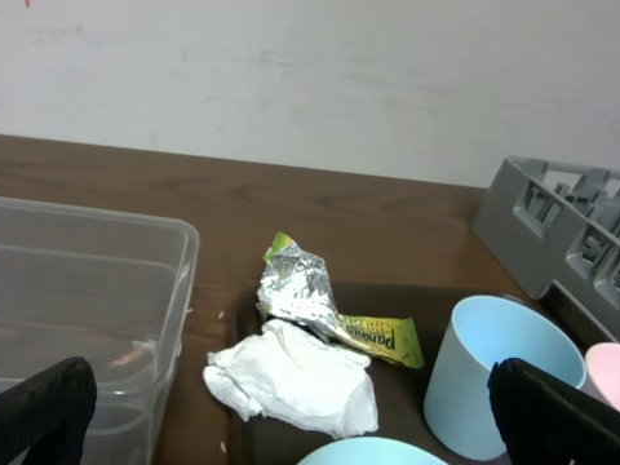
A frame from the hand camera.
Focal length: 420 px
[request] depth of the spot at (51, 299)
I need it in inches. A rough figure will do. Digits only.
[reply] 11
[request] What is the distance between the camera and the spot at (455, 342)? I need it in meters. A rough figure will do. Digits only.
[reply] 0.24
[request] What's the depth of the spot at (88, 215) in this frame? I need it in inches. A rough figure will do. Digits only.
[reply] 10
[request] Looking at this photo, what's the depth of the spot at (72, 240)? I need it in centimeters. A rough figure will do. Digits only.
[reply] 26
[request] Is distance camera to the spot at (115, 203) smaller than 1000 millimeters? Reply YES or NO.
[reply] YES.
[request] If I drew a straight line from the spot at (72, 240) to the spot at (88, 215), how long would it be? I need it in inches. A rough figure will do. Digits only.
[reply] 1
